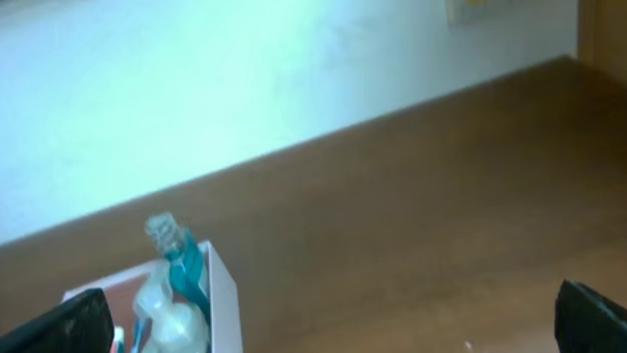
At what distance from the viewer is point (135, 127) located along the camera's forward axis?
758mm

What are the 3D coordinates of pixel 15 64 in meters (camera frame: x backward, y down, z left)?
(-0.663, -0.177, 0.468)

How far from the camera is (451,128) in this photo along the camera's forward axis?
0.737 meters

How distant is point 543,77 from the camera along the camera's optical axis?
30.75 inches

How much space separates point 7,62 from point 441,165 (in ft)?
2.289

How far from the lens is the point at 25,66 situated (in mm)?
668

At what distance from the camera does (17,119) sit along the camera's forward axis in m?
0.712

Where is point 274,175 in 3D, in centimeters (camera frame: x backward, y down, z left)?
(-77.9, -0.3, 7.0)

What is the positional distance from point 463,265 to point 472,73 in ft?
1.413

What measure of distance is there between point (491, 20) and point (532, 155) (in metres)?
0.270

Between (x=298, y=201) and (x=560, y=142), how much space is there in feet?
1.353

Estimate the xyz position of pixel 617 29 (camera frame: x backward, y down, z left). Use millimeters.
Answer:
(-707, -249, -516)

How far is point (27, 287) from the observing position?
72.5 cm

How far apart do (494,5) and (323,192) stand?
437 millimetres

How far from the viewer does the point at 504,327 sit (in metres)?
0.450

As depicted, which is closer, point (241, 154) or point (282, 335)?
point (282, 335)

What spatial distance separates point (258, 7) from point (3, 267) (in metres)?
0.659

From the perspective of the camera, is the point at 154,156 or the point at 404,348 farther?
the point at 154,156

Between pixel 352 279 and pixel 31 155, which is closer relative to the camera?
pixel 352 279

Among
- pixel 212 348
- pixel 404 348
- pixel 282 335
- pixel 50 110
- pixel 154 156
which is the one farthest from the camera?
pixel 154 156

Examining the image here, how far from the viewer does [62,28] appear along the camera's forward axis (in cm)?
64.6

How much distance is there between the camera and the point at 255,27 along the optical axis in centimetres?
69.0

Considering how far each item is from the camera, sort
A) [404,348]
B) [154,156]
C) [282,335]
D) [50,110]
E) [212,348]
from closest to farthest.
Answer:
[212,348], [404,348], [282,335], [50,110], [154,156]
